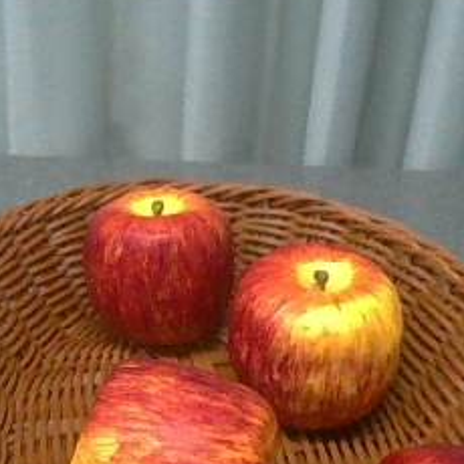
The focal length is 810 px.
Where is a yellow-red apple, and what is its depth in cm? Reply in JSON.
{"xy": [317, 323], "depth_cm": 29.8}
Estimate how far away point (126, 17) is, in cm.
64.5
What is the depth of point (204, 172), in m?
0.65
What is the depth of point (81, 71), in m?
0.64
